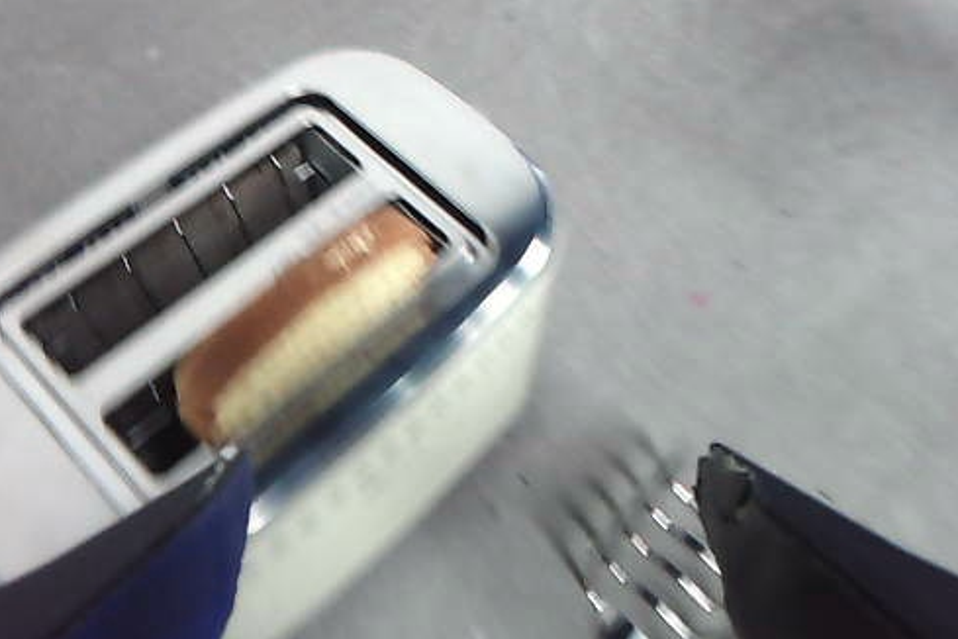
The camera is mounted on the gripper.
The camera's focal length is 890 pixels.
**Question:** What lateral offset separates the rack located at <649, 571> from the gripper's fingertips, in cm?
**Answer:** Right 9.1cm.

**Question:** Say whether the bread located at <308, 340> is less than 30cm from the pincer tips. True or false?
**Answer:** True.

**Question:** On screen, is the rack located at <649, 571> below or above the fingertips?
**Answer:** Below.

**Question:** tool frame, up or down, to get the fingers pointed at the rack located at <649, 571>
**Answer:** Down.

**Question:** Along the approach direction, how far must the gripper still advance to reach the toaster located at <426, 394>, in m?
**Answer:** 0.188m.

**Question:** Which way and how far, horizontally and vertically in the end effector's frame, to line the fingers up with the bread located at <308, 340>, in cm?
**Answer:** Left 5.8cm; down 4.9cm.

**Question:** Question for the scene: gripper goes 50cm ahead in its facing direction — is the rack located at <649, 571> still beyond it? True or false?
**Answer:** False.

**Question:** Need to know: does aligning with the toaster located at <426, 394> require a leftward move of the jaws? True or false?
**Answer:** True.

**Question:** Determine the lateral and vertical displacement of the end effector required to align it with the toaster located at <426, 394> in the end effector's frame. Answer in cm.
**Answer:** Left 1.9cm; down 8.1cm.

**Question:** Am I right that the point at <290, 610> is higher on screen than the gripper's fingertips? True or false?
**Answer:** False.

